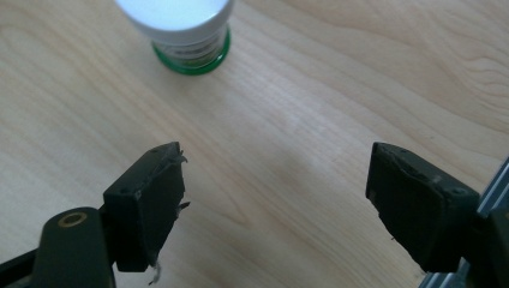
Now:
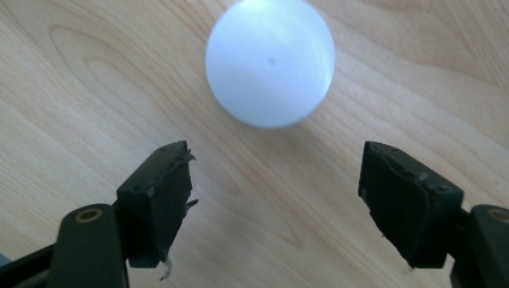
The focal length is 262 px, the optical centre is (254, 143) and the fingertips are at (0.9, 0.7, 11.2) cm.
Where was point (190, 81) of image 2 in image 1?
[116, 46]
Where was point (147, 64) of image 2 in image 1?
[66, 29]
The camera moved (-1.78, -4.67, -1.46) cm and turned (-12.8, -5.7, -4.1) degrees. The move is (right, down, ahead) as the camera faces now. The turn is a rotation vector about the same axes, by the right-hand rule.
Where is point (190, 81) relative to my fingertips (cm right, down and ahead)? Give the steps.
Same point in image 1: (116, 46)
Lens distortion: small
Corrected for the turn = (116, 46) rotated by (12.8, 5.7, 4.1) degrees = (143, -31)
Disparity in y = -31 - 81 = -112 px
Pixels from centre = -31 - 143 = -174 px
Depth = (focal length · move down - pixels from centre · move ahead) / disparity = (262 · (-4.67) - (-174) · (-1.46)) / (-112) = (-1223.54 - 254.04) / (-112) = -1477.58 / (-112) = 13.2 cm
Right of the camera = (x - centre x) · depth / focal length = (190 - 254) · 13.2 / 262 = -3.2 cm
Down from the camera = (y - centre y) · depth / focal length = (81 - 143) · 13.2 / 262 = -3.1 cm
Offset = (right, down, depth) - fingertips = (-3.2, -3.1, 13.2) - (0.9, 0.7, 11.2) = (-4.1, -3.8, 2.0) cm
Between the fingers? no
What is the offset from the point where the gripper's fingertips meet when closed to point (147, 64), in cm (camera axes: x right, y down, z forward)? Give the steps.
Same point in image 1: (66, 29)
Lens distortion: small
Corrected for the turn = (66, 29) rotated by (12.8, 5.7, 4.1) degrees = (92, -52)
Disparity in y = -52 - 64 = -116 px
Pixels from centre = -52 - 143 = -195 px
Depth = (focal length · move down - pixels from centre · move ahead) / disparity = (262 · (-4.67) - (-195) · (-1.46)) / (-116) = (-1223.54 - 284.7) / (-116) = -1508.24 / (-116) = 13.0 cm
Right of the camera = (x - centre x) · depth / focal length = (147 - 254) · 13.0 / 262 = -5.3 cm
Down from the camera = (y - centre y) · depth / focal length = (64 - 143) · 13.0 / 262 = -3.9 cm
Offset = (right, down, depth) - fingertips = (-5.3, -3.9, 13.0) - (0.9, 0.7, 11.2) = (-6.2, -4.6, 1.8) cm
Between the fingers? no
